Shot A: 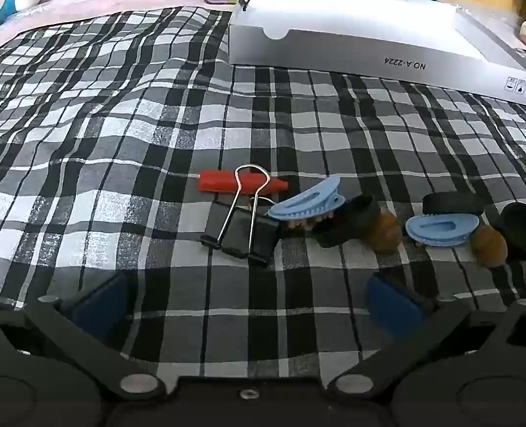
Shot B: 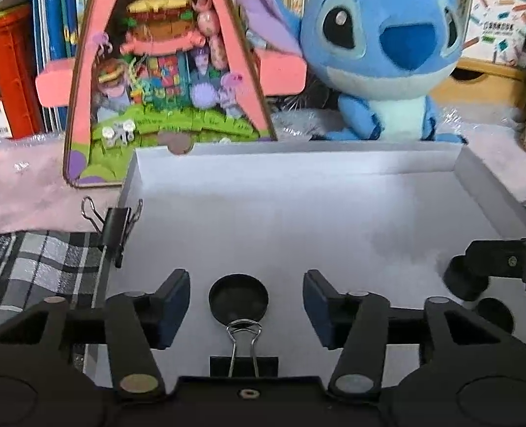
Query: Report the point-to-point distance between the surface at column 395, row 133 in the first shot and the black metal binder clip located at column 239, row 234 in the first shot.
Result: 132 mm
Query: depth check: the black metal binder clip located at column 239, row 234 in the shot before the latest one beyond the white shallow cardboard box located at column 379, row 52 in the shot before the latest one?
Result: nope
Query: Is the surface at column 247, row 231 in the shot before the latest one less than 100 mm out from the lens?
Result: nope
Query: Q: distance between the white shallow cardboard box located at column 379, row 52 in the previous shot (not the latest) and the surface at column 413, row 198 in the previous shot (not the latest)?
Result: 143 mm
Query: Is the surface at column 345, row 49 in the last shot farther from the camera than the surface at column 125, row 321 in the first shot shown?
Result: yep
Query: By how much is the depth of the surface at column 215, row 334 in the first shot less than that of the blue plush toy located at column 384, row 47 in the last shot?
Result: 104 mm
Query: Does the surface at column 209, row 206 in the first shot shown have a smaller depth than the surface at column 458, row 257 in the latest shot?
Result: yep
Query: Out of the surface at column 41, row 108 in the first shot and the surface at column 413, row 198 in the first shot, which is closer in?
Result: the surface at column 413, row 198 in the first shot
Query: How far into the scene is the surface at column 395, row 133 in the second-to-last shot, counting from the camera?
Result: 229 mm
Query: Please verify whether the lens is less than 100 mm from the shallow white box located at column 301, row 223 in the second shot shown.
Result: nope
